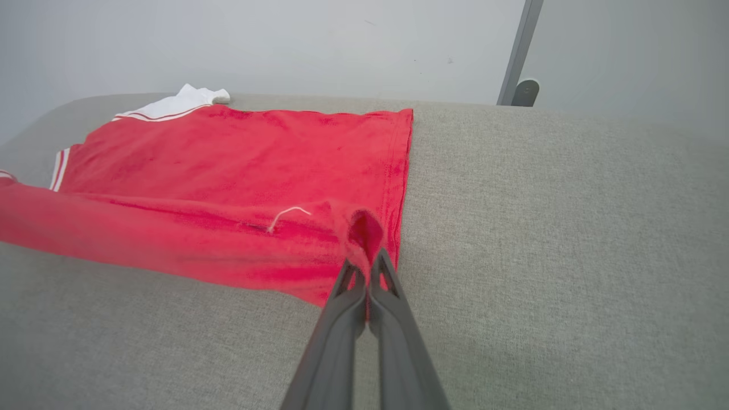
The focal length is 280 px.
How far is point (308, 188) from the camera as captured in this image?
10.64 inches

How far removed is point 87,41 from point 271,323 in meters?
0.921

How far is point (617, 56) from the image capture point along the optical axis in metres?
0.492

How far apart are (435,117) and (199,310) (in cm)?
30.9

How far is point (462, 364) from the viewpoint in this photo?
0.586 feet

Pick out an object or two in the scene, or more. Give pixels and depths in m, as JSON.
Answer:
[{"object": "grey post", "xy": [515, 52], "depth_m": 0.485}]

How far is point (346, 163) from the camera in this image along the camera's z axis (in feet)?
0.939

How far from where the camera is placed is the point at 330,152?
30.0cm

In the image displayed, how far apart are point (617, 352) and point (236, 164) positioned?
35.2 cm

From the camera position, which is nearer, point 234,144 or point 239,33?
point 234,144

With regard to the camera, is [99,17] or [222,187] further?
[99,17]

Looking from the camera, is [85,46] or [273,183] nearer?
[273,183]

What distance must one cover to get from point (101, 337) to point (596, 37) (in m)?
0.785

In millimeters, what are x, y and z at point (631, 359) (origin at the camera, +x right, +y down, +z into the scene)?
(169, 98, 170)

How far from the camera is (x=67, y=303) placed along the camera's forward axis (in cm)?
23.6

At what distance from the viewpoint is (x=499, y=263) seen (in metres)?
0.213

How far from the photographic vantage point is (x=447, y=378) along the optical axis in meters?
0.175

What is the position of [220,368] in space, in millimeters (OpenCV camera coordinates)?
(-100, 114, 194)
